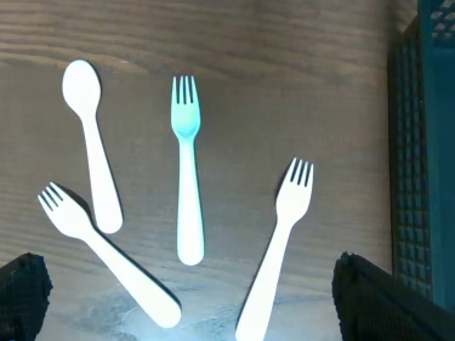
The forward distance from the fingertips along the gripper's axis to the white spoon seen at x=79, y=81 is 27.6 centimetres.
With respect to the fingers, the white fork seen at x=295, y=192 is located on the right.
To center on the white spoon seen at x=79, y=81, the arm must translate left.
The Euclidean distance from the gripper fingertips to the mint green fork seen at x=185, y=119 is 25.7 centimetres.
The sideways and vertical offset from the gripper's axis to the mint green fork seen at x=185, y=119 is 0.1 centimetres to the left and 6.7 centimetres down.
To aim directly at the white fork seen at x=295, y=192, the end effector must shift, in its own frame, down.
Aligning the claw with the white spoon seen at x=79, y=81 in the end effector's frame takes 9.8 centimetres to the left and 4.2 centimetres down.
